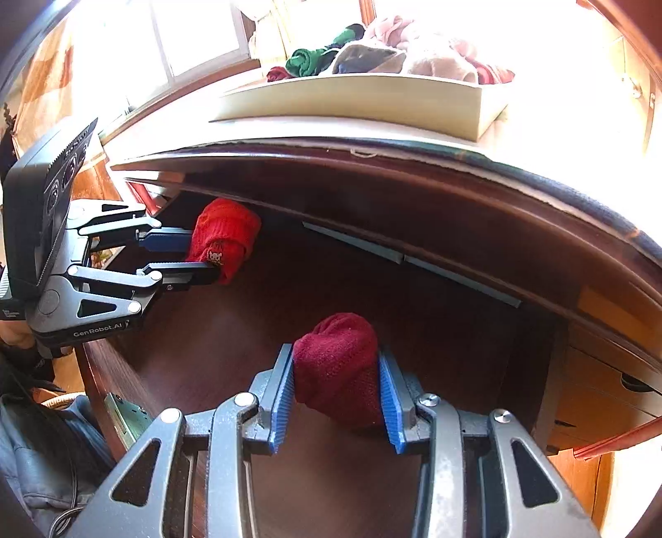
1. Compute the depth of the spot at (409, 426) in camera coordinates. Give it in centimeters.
around 6.7 centimeters
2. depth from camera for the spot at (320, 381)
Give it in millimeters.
around 101 millimeters
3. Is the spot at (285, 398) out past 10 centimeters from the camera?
no
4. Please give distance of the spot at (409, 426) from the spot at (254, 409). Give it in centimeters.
around 4.9 centimeters
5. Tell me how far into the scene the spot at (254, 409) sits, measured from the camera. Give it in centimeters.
around 7.2 centimeters
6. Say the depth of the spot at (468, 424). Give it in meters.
around 0.064 meters
